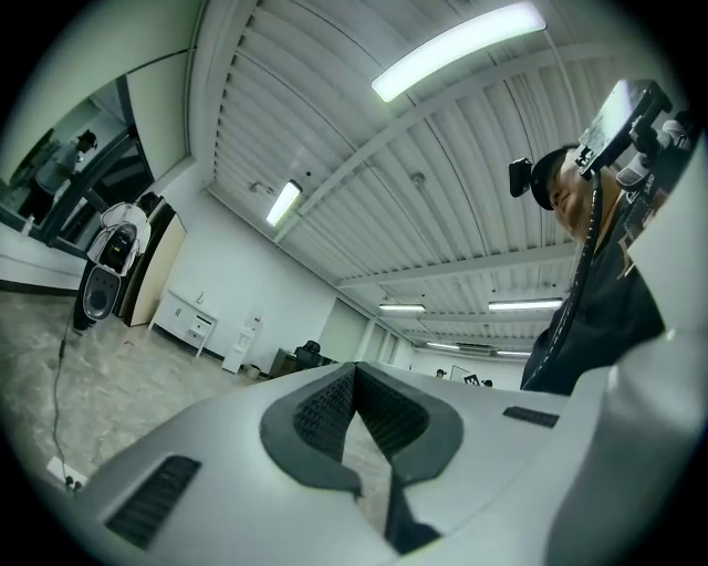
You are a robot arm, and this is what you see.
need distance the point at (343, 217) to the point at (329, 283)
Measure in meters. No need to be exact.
roughly 2.2m
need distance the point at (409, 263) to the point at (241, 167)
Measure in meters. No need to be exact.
roughly 3.3m
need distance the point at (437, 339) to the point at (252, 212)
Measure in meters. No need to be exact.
roughly 6.4m
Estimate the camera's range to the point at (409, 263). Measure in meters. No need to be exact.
roughly 2.8m
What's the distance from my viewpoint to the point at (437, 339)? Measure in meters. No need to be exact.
roughly 5.1m
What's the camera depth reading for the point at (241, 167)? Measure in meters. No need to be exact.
roughly 2.1m
